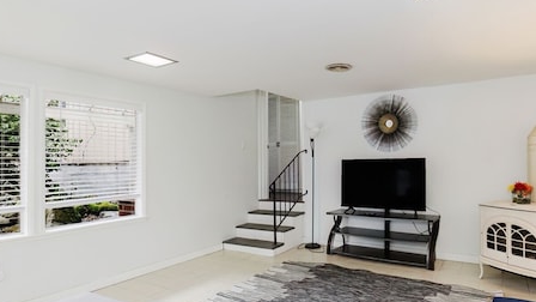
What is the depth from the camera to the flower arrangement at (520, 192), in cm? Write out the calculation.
Edges: (508, 189), (533, 189)
Physical span across the line of sight: about 25.9 cm
Apparent span = 533 - 508 = 25 px
Focal length: about 350 px
Depth = focal length * physical span / apparent span = 350 * 25.9 / 25 = 362.6 cm
